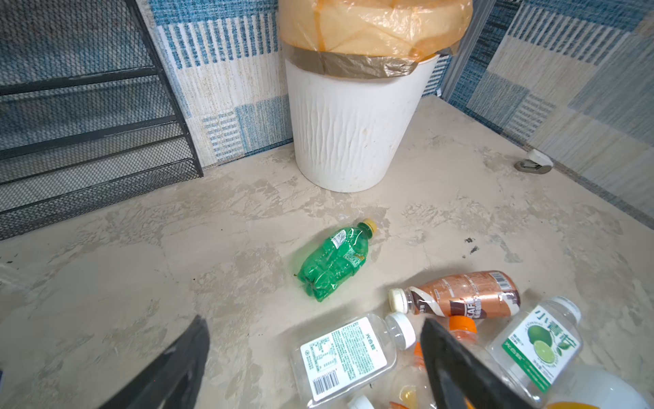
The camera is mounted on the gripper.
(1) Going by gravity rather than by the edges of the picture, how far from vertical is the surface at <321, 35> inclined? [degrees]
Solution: 17°
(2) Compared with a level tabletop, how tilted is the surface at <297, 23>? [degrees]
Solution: 87°
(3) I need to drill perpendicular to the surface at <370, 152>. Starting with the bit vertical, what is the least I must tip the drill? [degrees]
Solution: 85°
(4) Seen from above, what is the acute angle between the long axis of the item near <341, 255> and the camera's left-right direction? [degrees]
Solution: 42°
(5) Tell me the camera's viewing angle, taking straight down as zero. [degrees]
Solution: 39°
